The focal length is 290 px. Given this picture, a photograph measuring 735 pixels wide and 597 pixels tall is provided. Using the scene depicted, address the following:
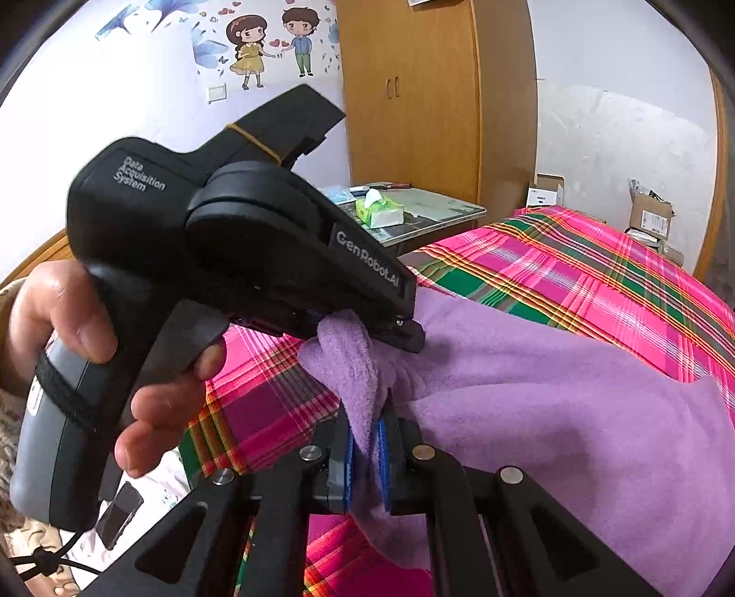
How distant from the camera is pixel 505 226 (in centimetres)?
38.1

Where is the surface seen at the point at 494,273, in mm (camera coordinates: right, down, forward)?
(133, -28, 279)

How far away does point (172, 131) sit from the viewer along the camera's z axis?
0.91 m

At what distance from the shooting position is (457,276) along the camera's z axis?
27.7 cm

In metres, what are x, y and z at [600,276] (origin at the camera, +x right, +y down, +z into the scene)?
(0.287, -0.035, 0.266)

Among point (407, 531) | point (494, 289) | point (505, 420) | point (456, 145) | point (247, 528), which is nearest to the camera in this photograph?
point (247, 528)

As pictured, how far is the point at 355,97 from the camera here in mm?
1199

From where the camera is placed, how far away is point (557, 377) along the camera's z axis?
14.1 centimetres

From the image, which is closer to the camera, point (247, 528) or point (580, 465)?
point (247, 528)

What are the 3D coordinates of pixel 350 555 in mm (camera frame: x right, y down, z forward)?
(-8, 114, 89)

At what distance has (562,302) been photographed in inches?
9.05

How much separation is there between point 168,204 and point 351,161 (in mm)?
1576

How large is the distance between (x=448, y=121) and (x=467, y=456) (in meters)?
1.10

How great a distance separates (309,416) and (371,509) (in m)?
0.08

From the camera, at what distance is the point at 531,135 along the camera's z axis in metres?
1.03

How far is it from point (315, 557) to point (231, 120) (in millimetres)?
1515

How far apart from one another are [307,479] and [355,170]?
1598 millimetres

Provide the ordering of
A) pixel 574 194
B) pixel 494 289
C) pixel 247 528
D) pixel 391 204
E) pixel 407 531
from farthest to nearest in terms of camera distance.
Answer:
pixel 574 194 > pixel 391 204 > pixel 494 289 > pixel 407 531 > pixel 247 528

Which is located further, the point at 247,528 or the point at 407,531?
the point at 407,531

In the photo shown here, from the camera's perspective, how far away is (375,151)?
1.28 metres

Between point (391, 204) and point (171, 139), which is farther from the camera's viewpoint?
point (171, 139)

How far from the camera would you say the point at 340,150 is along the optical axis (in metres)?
1.43

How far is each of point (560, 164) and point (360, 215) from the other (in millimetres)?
1074
